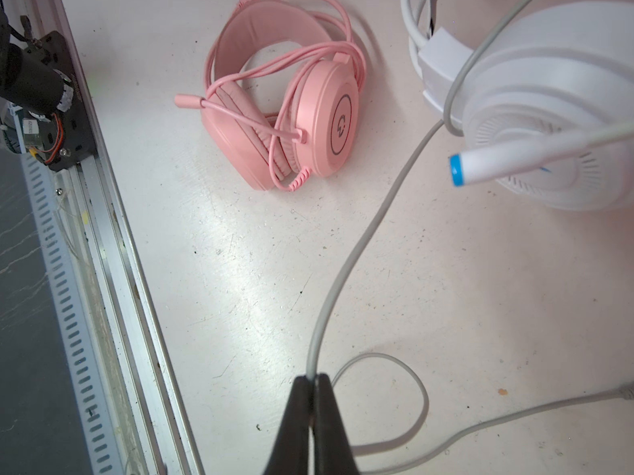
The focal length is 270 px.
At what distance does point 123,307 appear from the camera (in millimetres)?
337

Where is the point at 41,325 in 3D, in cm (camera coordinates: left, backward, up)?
(36.1, -34.9, -10.8)

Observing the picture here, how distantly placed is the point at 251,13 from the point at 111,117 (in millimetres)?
238

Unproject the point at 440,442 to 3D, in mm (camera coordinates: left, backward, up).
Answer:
(-121, -269, -189)

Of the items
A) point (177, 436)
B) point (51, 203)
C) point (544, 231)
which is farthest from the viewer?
point (51, 203)

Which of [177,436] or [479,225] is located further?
[177,436]

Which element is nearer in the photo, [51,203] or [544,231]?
[544,231]

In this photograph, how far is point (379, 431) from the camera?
0.278m

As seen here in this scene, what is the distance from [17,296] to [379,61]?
55.3 centimetres

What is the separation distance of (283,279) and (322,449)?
0.251m

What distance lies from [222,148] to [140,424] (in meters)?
0.314

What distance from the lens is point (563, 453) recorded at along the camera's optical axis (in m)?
0.254

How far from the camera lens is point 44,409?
335 mm

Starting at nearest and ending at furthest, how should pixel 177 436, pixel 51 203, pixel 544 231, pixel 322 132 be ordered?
1. pixel 322 132
2. pixel 544 231
3. pixel 177 436
4. pixel 51 203

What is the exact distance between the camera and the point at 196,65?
362 millimetres

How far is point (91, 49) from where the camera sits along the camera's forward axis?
1.295 ft

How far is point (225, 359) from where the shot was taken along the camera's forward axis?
311 millimetres

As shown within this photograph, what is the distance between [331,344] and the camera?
0.296 m

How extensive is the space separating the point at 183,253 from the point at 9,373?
281 mm

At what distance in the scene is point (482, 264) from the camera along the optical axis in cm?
28.2

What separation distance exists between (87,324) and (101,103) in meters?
0.286

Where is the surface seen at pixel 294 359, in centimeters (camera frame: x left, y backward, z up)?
(2.5, -29.9, -12.5)

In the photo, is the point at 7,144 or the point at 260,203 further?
the point at 7,144
